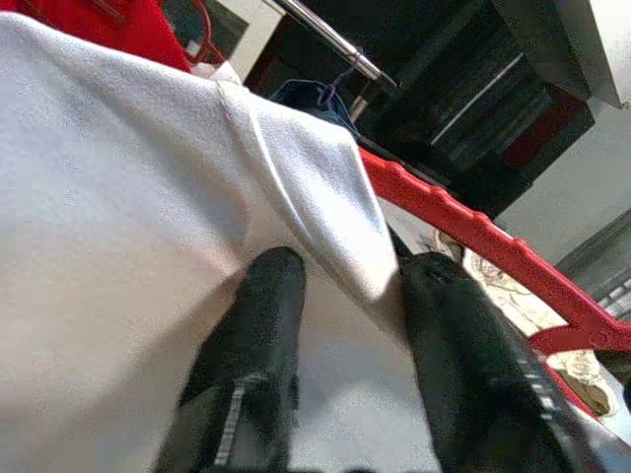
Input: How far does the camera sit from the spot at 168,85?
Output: 0.079 m
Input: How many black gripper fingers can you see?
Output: There are two black gripper fingers in view.
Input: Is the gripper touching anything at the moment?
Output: Yes, its fingers are at a folded edge of the white fabric, which seems to be between them.
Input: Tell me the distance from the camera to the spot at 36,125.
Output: 0.084 m
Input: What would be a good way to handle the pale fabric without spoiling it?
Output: Pinch it gently by the folded edge and lift slowly so it doesn't stretch or snag.
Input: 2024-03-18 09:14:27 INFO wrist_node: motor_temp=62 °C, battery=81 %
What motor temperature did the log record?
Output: The log recorded a motor temperature of 62 °C.
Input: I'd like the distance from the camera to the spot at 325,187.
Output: 0.094 m
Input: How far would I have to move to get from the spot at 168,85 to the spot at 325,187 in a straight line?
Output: 0.040 m
